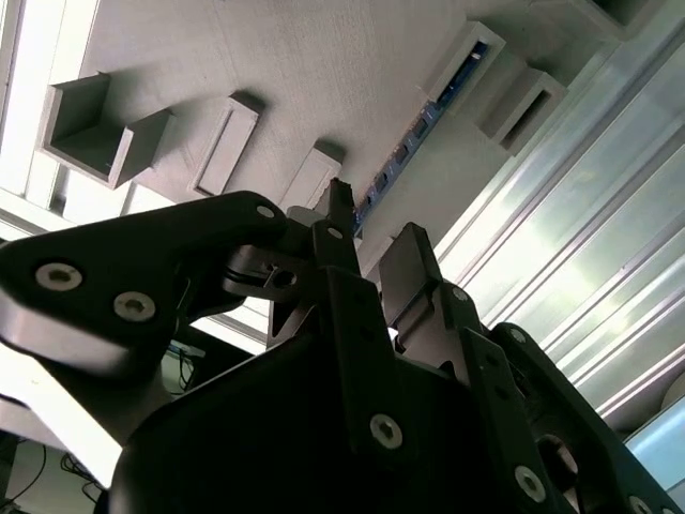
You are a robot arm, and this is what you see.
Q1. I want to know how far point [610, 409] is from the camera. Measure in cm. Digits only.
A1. 31.2

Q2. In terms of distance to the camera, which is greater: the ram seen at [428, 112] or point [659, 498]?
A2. ram seen at [428, 112]

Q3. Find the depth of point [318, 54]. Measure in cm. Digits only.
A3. 19.9

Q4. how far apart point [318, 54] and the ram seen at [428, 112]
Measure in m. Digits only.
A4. 0.059

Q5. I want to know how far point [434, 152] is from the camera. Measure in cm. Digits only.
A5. 22.0

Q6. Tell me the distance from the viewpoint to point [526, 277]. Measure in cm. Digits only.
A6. 26.2

